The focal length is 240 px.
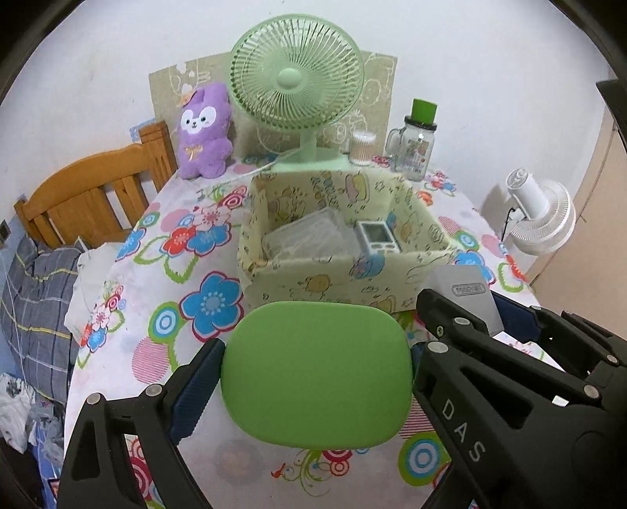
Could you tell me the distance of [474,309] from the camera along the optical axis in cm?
10.8

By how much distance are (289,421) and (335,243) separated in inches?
7.28

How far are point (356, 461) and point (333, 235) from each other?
22.1 cm

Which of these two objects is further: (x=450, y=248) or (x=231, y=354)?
(x=450, y=248)

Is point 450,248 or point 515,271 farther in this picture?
point 515,271

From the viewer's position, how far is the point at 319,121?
13.35 inches

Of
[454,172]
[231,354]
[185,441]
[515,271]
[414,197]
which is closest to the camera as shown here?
[231,354]

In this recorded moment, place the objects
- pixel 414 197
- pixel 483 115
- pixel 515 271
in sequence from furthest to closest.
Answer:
pixel 483 115 > pixel 515 271 > pixel 414 197

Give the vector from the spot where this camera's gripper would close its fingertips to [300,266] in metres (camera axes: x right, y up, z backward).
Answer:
(-0.011, 0.040, -0.046)

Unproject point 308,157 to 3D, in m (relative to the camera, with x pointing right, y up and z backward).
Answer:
(-0.015, 0.241, -0.460)

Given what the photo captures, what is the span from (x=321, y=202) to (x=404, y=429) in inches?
11.01

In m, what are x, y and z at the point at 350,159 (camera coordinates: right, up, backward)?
(0.081, 0.272, -0.524)

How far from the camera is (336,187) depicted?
292 millimetres

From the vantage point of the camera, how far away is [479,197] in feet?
2.244

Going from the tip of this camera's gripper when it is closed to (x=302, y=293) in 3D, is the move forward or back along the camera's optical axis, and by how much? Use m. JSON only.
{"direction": "forward", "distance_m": 0.071}

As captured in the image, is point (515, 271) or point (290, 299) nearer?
point (290, 299)

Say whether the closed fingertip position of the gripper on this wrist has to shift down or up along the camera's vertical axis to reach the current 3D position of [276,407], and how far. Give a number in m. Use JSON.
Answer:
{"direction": "down", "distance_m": 0.023}

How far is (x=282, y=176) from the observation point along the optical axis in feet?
0.894

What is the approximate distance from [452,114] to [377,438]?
28.51 inches

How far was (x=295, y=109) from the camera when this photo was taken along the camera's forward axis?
304mm

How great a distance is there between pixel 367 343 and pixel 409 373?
2.5 cm

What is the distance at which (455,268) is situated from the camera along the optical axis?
12.3 centimetres

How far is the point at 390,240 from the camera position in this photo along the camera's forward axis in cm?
30.5

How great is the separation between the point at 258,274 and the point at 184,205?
0.336m

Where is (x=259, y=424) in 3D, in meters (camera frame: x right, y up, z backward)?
(-0.025, -0.066, -0.088)

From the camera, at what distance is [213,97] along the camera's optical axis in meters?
0.382

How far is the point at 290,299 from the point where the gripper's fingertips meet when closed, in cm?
8.4
